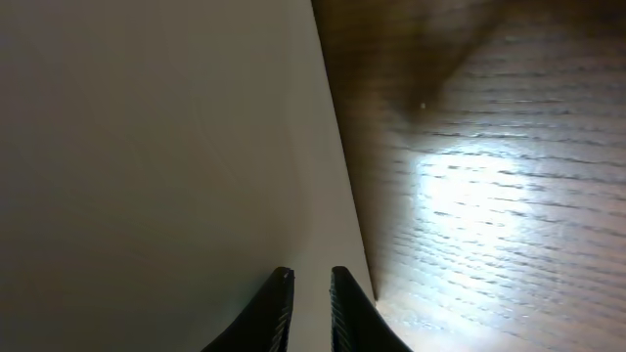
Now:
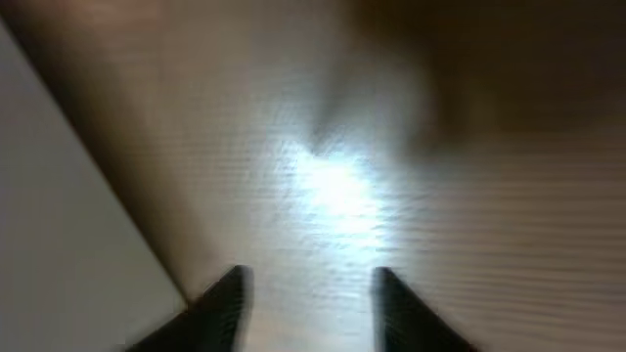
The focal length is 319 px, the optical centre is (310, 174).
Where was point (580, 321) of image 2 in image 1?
out of view
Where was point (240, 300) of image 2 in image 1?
on the gripper
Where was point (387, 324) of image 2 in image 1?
on the gripper
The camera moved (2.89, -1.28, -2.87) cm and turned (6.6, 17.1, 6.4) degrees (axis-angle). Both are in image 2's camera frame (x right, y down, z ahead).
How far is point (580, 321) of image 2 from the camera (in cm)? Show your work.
Same point in image 1: out of view, so can't triangulate
Estimated depth ≈ 13.1 cm
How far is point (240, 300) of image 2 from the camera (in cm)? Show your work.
Same point in image 1: it moves with the camera, so can't triangulate
Estimated depth ≈ 9.5 cm
